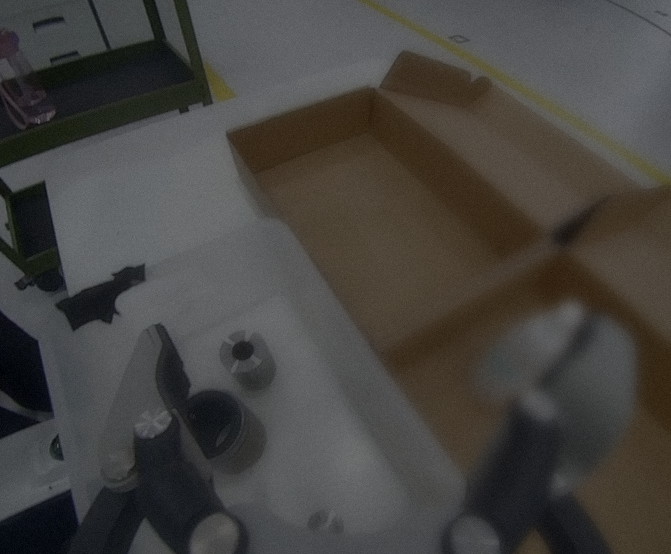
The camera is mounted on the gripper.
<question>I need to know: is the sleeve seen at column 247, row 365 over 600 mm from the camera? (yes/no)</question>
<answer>No</answer>
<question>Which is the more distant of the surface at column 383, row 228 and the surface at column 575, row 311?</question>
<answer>The surface at column 383, row 228</answer>
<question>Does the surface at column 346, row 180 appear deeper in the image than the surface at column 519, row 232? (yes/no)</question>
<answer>Yes</answer>
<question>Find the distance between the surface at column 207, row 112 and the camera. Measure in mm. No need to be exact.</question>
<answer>581 mm</answer>
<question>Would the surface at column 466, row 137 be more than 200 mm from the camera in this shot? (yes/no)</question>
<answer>Yes</answer>
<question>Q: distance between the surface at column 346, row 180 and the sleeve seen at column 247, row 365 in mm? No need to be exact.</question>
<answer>287 mm</answer>
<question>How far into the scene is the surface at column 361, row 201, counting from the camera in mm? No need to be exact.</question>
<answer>448 mm</answer>
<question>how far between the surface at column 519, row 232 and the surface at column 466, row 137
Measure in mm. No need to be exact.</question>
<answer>169 mm</answer>
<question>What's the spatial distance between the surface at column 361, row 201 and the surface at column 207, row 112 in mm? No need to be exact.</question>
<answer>317 mm</answer>
